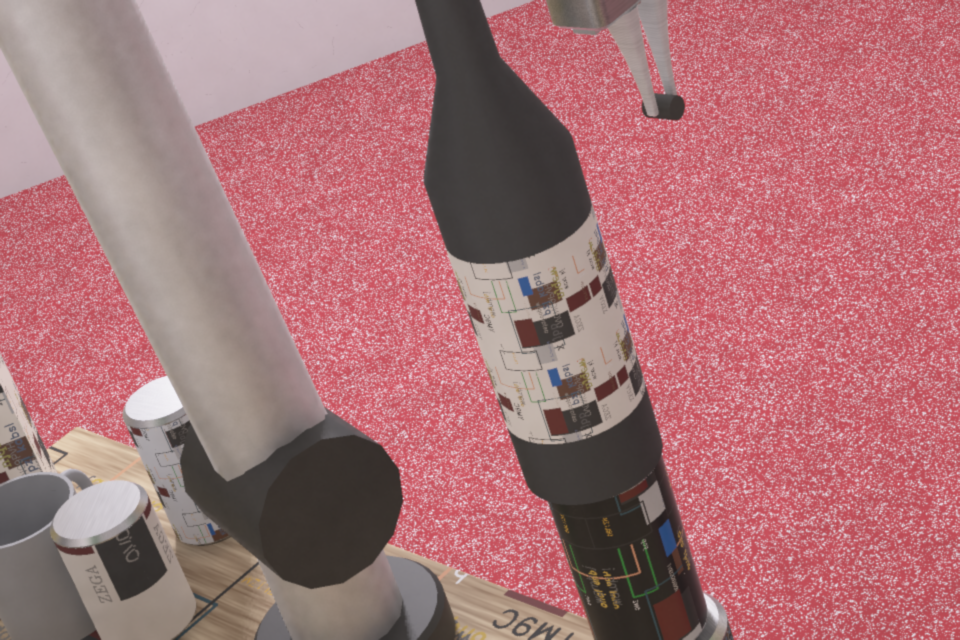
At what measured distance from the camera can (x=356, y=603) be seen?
1426mm

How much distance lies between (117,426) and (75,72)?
7.692 feet

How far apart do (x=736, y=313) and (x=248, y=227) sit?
3.596 feet

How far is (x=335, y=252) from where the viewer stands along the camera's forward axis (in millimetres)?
3794

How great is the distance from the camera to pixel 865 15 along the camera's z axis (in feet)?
13.077

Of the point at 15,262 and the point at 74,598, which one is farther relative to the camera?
the point at 15,262

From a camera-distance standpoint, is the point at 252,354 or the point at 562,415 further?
the point at 252,354

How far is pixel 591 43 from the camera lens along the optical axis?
422.4cm

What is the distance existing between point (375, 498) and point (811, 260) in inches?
80.13

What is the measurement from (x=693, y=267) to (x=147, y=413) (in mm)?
1899

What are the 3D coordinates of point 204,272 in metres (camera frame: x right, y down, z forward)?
(-0.165, -0.028, 1.286)

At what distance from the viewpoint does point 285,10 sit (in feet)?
14.327

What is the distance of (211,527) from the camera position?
1.647 meters

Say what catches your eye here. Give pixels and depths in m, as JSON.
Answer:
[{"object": "cap", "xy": [667, 107], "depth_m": 1.480}, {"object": "mug", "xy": [37, 560], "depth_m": 1.564}]

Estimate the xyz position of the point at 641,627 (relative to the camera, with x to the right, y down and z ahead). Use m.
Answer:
(0.087, 0.166, 1.163)

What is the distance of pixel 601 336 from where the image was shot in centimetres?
107.0

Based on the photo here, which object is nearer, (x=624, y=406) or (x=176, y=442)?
(x=624, y=406)

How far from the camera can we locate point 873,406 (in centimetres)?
296.5
